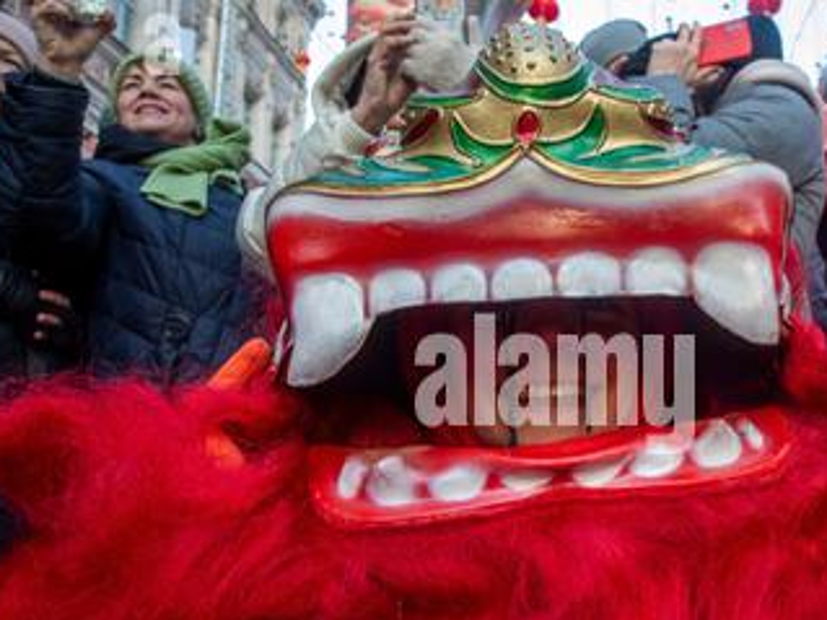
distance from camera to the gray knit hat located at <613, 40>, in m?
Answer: 3.46 m
